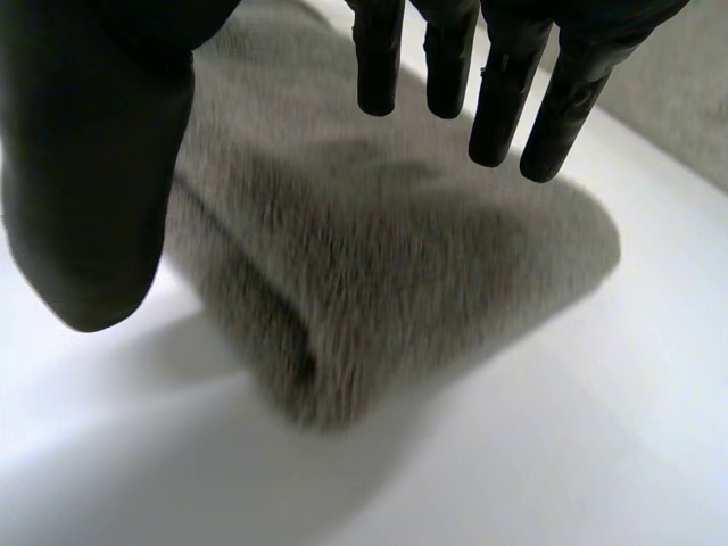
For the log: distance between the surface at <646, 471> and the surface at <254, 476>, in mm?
236 millimeters

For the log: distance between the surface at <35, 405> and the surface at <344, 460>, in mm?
150 millimeters

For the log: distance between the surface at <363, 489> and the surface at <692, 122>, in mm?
622 millimeters

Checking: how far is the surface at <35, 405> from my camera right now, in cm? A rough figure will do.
21 centimeters

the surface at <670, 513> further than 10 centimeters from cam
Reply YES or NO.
YES

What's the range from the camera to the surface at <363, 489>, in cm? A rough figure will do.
22 centimeters

